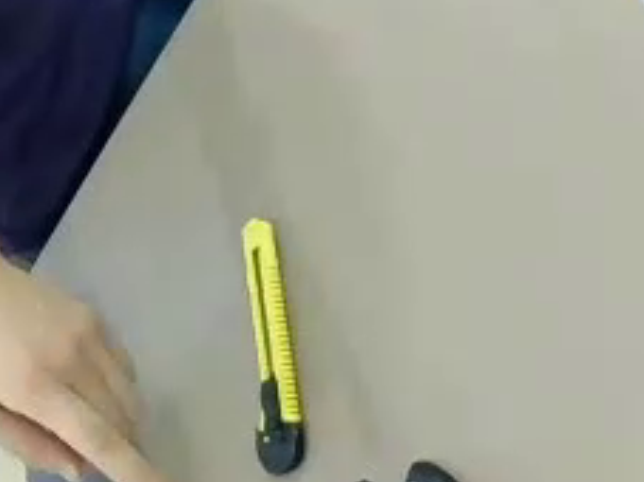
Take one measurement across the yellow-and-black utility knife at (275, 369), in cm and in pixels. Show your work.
Real size ~ 14.2 cm
Edges: (267, 221), (281, 470)
Size in the image = sqrt((281 - 267)**2 + (470 - 221)**2) = 249 px
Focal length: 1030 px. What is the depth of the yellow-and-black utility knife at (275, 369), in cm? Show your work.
Distance from the camera = focal length * real size / size in the image = 1030 * 14.2 / 249 = 58.7 cm
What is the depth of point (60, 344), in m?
0.51
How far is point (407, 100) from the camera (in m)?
0.50
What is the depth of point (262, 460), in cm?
58.1
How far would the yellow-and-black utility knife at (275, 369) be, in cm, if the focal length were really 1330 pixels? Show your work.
Distance from the camera = focal length * real size / size in the image = 1330 * 14.2 / 249 = 75.8 cm
